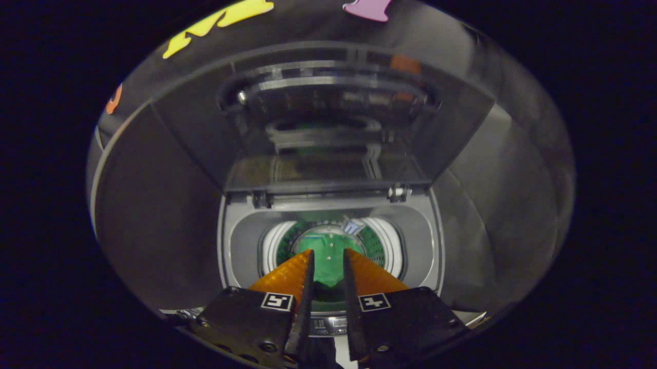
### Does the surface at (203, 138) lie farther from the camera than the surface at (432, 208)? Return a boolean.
false

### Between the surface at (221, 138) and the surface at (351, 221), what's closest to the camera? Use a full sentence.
From the camera's viewpoint, the closer of the surface at (221, 138) and the surface at (351, 221) is the surface at (221, 138).

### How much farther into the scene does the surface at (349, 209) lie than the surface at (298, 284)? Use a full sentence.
Relative to the camera, the surface at (349, 209) is deeper than the surface at (298, 284) by 5.3 inches.

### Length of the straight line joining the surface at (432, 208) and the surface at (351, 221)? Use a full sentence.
A straight line from the surface at (432, 208) to the surface at (351, 221) would be 5.2 inches long.

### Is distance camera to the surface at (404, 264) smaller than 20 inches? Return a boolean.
true

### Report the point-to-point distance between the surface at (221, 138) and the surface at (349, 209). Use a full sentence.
The surface at (221, 138) and the surface at (349, 209) are 7.3 inches apart.

